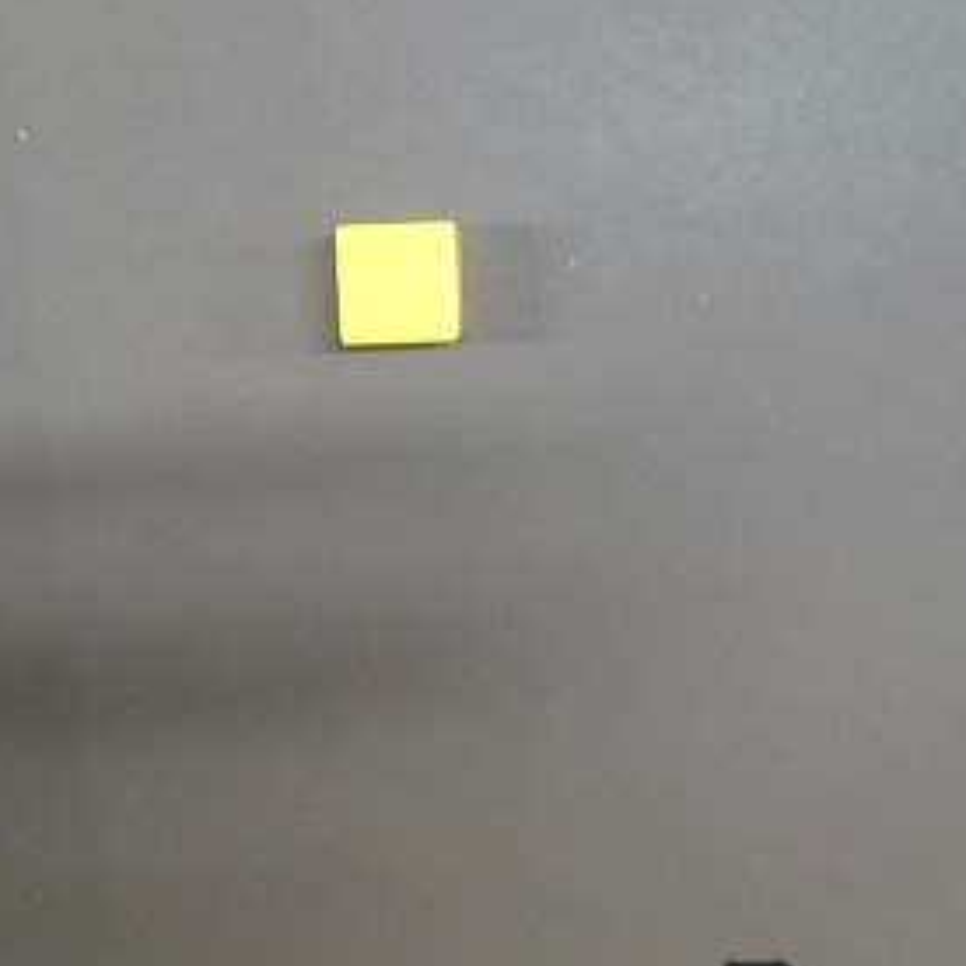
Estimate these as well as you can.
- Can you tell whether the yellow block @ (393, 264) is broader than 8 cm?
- No.
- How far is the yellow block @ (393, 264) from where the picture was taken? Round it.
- The camera is 58 cm from the yellow block @ (393, 264).
